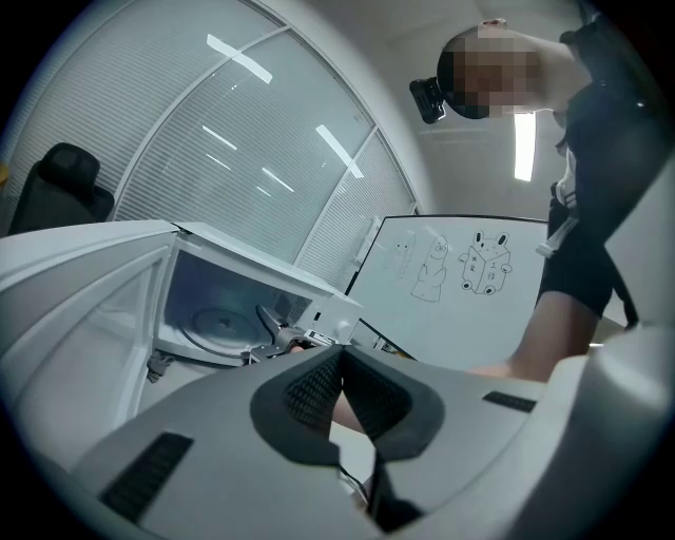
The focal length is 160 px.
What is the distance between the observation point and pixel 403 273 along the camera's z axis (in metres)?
1.017

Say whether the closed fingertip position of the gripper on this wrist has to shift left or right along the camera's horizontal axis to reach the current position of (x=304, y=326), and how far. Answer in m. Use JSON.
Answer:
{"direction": "left", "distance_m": 0.091}

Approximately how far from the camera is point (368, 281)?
4.070ft

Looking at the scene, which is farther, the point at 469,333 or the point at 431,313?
the point at 431,313

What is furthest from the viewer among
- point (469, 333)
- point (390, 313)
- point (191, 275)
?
point (390, 313)

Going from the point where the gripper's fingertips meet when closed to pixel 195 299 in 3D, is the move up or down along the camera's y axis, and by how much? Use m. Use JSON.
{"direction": "down", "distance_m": 0.033}

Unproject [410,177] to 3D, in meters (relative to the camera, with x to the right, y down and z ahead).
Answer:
(0.889, -1.130, 1.721)

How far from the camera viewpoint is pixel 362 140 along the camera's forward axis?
3.726ft

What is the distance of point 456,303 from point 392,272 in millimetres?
481

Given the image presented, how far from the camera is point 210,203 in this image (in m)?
0.666

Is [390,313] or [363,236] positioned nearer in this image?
[390,313]

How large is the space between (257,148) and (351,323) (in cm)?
100.8

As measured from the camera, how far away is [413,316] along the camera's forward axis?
83.2 centimetres

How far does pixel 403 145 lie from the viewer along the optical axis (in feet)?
4.841

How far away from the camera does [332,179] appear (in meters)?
1.081

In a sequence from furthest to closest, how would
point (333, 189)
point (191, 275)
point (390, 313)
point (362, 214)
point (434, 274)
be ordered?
point (362, 214) → point (333, 189) → point (390, 313) → point (434, 274) → point (191, 275)

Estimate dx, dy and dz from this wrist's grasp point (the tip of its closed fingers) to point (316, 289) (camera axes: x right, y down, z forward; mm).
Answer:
(-57, -7, 243)

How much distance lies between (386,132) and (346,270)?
1.452m

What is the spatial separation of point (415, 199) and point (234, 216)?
2035mm

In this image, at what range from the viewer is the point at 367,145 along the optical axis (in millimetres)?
1178

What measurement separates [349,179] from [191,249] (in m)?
1.237

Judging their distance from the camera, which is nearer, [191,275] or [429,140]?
[191,275]

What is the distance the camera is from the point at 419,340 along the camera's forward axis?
0.748 meters

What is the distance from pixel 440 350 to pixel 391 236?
90.2cm

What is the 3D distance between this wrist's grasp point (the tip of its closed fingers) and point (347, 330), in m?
0.288

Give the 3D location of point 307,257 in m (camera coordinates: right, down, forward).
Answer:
(-0.229, -0.079, 1.141)

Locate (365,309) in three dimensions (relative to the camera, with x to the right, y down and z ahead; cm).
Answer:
(19.4, 29.9, 113.6)
